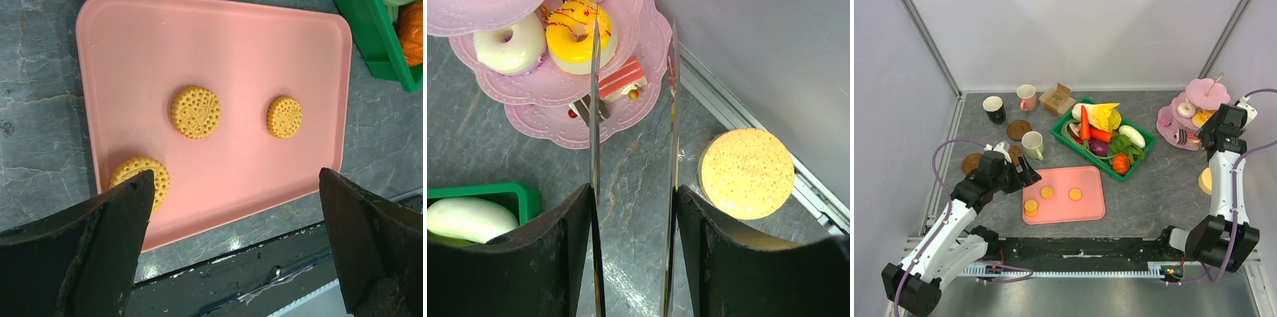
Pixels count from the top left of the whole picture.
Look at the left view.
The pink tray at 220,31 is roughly 22.3 centimetres across.
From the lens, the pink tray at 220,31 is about 27.5 centimetres away.
